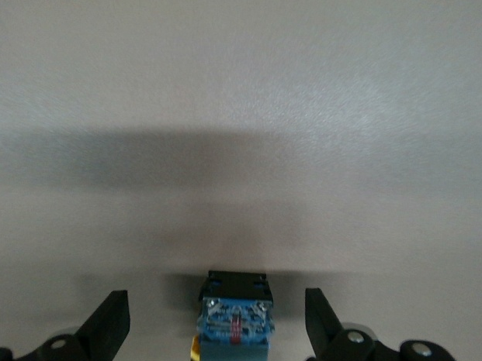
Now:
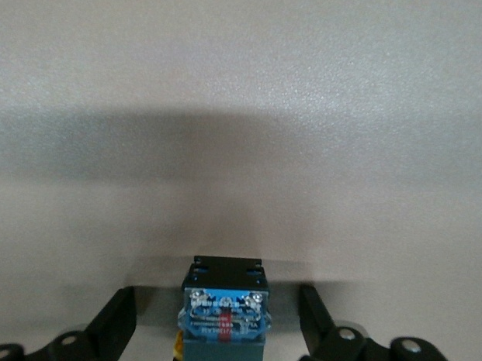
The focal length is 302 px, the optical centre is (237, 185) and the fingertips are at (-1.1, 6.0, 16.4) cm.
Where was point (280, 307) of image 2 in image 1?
[280, 295]
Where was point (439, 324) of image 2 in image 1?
[435, 317]
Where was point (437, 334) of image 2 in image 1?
[434, 326]
